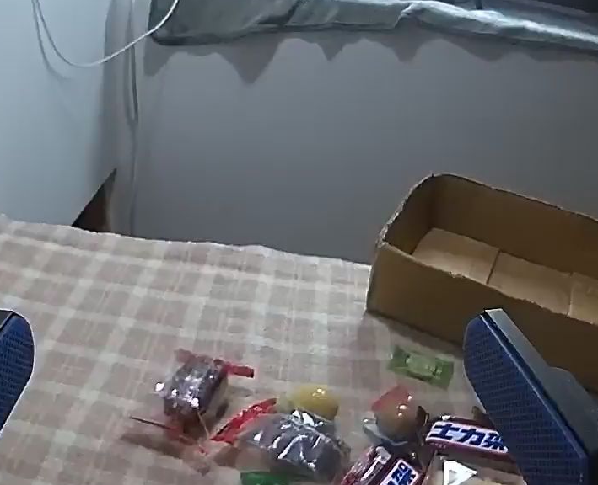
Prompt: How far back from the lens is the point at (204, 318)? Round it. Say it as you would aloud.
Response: thirty-nine centimetres

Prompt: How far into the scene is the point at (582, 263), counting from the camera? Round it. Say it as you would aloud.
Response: forty-six centimetres

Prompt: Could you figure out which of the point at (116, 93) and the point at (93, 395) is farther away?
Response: the point at (116, 93)

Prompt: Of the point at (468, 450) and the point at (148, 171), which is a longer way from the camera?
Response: the point at (148, 171)

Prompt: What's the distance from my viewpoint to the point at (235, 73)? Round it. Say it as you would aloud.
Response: eighty centimetres

